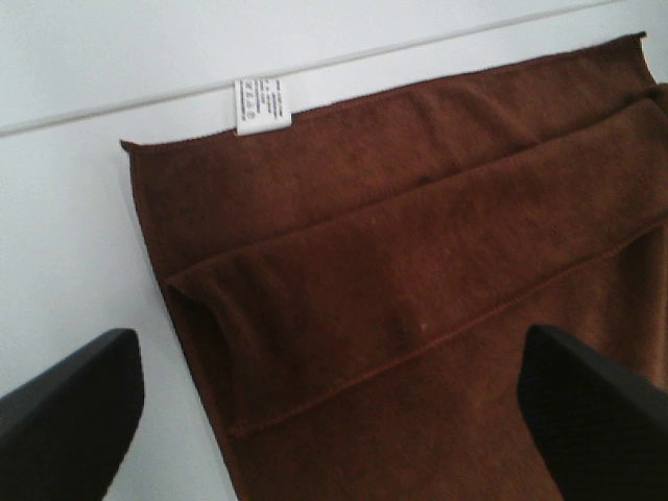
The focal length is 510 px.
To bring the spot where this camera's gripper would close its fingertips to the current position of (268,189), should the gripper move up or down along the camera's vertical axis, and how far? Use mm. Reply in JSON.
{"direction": "up", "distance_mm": 50}

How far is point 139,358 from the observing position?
4.67 inches

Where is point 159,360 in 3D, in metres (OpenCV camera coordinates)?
(-0.068, 0.052, 0.204)

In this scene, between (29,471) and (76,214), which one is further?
(76,214)

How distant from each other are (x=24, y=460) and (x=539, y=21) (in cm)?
35.5

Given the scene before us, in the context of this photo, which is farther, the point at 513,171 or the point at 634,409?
the point at 513,171

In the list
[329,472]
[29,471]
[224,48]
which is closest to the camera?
[29,471]

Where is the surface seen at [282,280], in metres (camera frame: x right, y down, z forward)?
(-0.022, 0.023, 0.227)

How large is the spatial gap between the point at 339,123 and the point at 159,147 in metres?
0.09

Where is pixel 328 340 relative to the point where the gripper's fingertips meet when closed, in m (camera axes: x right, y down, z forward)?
(-0.002, 0.017, 0.102)

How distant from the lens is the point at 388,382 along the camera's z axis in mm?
224

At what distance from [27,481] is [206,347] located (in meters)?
0.13

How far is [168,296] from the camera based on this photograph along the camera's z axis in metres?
0.21

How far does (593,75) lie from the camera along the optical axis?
32.8cm

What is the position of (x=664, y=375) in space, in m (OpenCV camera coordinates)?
(0.168, 0.075, 0.264)

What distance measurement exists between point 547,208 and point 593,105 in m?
0.09

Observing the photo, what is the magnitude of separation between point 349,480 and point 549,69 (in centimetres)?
26.1

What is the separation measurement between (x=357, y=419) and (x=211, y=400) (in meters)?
0.06

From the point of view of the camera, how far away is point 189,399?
0.20 meters

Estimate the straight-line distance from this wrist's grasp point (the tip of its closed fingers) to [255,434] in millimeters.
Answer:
100

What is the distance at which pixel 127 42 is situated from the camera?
250 millimetres

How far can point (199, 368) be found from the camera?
0.20m

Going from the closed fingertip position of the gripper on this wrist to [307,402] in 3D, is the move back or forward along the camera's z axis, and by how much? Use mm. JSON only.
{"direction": "forward", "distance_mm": 91}

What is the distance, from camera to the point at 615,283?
10.84 inches

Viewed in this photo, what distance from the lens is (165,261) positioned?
21.6 centimetres

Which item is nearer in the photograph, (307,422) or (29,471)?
(29,471)

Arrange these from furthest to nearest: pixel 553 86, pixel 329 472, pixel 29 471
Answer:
pixel 553 86 > pixel 329 472 > pixel 29 471
